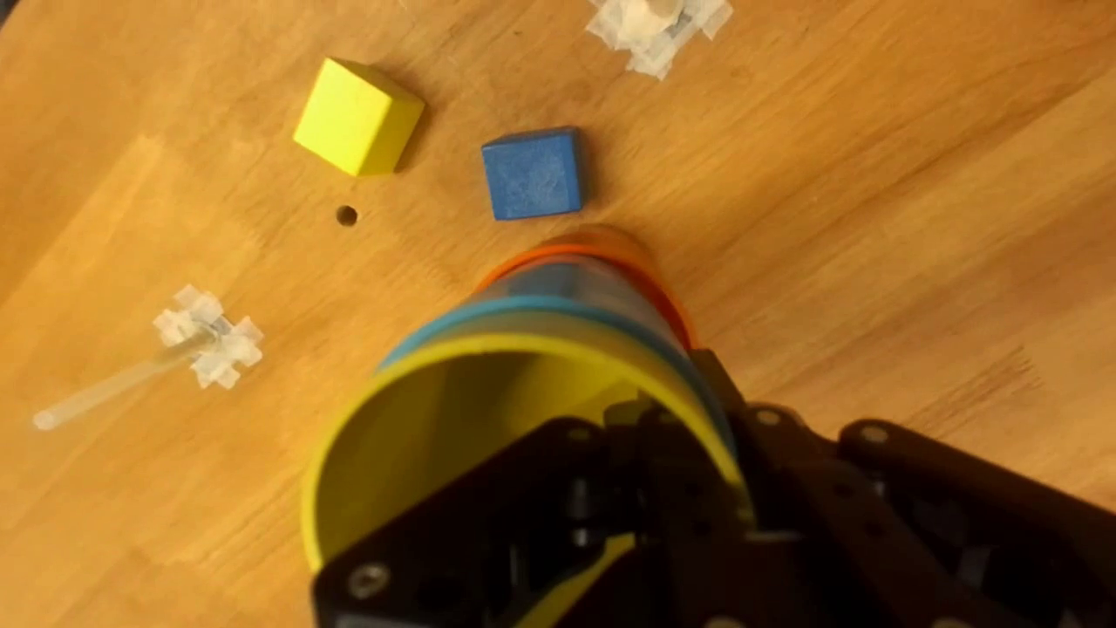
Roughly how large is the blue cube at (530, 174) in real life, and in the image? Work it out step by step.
Real span ~ 3.5 cm
Edge pixels: (487, 180), (579, 168)
Span in the image = sqrt((579 - 487)**2 + (180 - 168)**2) = 93 px
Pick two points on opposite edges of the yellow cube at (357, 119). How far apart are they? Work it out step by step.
Real span ~ 3.9 cm
Edge pixels: (310, 96), (405, 143)
Span in the image = sqrt((405 - 310)**2 + (143 - 96)**2) = 106 px
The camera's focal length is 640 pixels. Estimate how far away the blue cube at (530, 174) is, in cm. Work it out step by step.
Distance from the camera = focal length * real span / span in the image = 640 * 3.5 / 93 = 24.1 cm
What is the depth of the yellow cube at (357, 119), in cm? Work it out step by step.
Distance from the camera = focal length * real span / span in the image = 640 * 3.9 / 106 = 23.5 cm
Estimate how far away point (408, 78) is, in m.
0.259
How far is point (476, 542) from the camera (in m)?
0.092
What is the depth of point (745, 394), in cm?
29.1
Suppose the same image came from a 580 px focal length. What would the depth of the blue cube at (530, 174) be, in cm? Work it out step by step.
Distance from the camera = focal length * real span / span in the image = 580 * 3.5 / 93 = 21.8 cm
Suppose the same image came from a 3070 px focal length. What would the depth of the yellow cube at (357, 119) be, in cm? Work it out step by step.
Distance from the camera = focal length * real span / span in the image = 3070 * 3.9 / 106 = 113.0 cm
